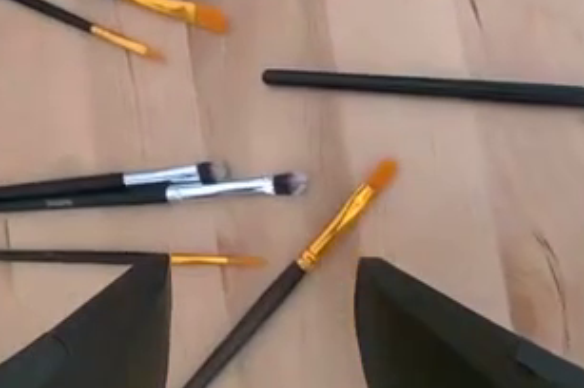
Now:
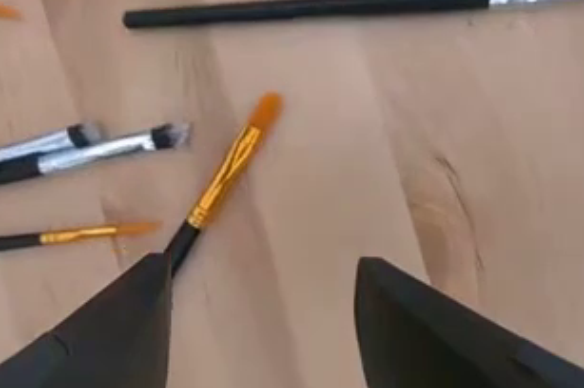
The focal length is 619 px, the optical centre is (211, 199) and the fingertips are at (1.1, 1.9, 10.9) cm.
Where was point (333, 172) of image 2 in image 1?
[437, 237]
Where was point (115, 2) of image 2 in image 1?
[254, 59]
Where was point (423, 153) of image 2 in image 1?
[524, 231]
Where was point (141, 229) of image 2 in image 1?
[250, 263]
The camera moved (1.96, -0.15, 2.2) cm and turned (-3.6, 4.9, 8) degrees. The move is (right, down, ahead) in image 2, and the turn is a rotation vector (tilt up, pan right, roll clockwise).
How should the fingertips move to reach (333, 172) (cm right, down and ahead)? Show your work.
In image 1: (437, 237)
Lens distortion: small
With the camera's turn undone = (437, 237) rotated by (3.6, -4.9, -8) degrees = (379, 170)
Parallax in x = 379 - 333 = 46 px
Pixels from centre = 379 - 211 = 168 px
Depth = (focal length * move right - pixels from centre * move ahead) / parallax = (619 * 1.96 - 168 * 2.2) / 46 = (1213.24 - 369.6) / 46 = 843.64 / 46 = 18.3 cm
Right of the camera = (x - centre x) * depth / focal length = (333 - 211) * 18.3 / 619 = 3.6 cm
Down from the camera = (y - centre y) * depth / focal length = (172 - 199) * 18.3 / 619 = -0.8 cm
Offset = (right, down, depth) - fingertips = (3.6, -0.8, 18.3) - (1.1, 1.9, 10.9) = (2.5, -2.7, 7.4) cm
Between the fingers? no
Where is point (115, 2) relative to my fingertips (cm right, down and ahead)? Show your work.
In image 1: (254, 59)
Lens distortion: small
With the camera's turn undone = (254, 59) rotated by (3.6, -4.9, -8) degrees = (178, 17)
Parallax in x = 178 - 115 = 63 px
Pixels from centre = 178 - 211 = -33 px
Depth = (focal length * move right - pixels from centre * move ahead) / parallax = (619 * 1.96 - (-33) * 2.2) / 63 = (1213.24 - (-72.6)) / 63 = 1285.84 / 63 = 20.4 cm
Right of the camera = (x - centre x) * depth / focal length = (115 - 211) * 20.4 / 619 = -3.2 cm
Down from the camera = (y - centre y) * depth / focal length = (2 - 199) * 20.4 / 619 = -6.5 cm
Offset = (right, down, depth) - fingertips = (-3.2, -6.5, 20.4) - (1.1, 1.9, 10.9) = (-4.3, -8.4, 9.5) cm
Between the fingers? no
